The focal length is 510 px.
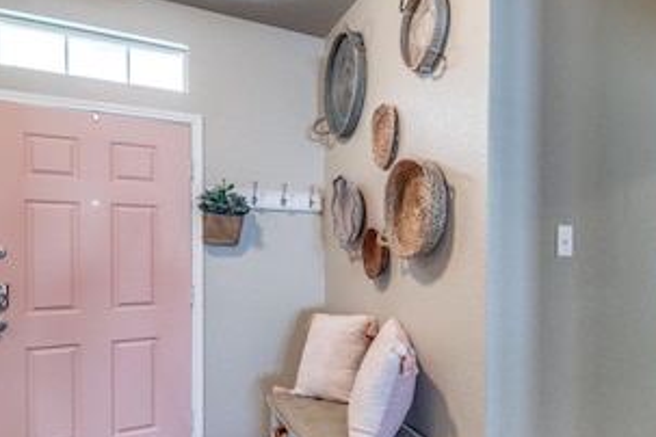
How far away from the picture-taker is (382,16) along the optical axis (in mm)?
2563

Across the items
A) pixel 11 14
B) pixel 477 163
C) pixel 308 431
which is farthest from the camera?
pixel 11 14

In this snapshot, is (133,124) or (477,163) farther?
(133,124)

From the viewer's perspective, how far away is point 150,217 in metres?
3.16

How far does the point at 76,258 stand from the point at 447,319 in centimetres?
205

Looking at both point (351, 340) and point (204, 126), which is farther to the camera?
point (204, 126)

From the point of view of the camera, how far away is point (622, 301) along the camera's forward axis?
1.81 metres

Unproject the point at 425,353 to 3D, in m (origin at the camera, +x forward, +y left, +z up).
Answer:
(2.00, -0.40, -0.55)

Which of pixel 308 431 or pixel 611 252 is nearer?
pixel 611 252

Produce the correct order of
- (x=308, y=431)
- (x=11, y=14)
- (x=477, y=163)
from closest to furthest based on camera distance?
(x=477, y=163) → (x=308, y=431) → (x=11, y=14)

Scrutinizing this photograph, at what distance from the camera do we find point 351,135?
9.56 ft

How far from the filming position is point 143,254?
124 inches

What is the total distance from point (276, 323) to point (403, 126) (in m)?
1.60

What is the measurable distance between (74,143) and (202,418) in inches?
63.3

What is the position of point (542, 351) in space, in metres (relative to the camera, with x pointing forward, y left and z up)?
(1.67, -0.77, -0.48)

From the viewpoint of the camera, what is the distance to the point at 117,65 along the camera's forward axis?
3.22 meters

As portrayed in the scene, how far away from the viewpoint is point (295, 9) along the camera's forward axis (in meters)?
3.15

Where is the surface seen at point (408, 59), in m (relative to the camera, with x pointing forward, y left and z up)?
(2.16, -0.36, 0.65)

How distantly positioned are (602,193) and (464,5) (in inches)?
34.4

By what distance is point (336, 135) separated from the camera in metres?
3.10

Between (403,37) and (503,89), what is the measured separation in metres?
0.63

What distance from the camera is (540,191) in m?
1.71

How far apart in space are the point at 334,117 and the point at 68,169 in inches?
53.4
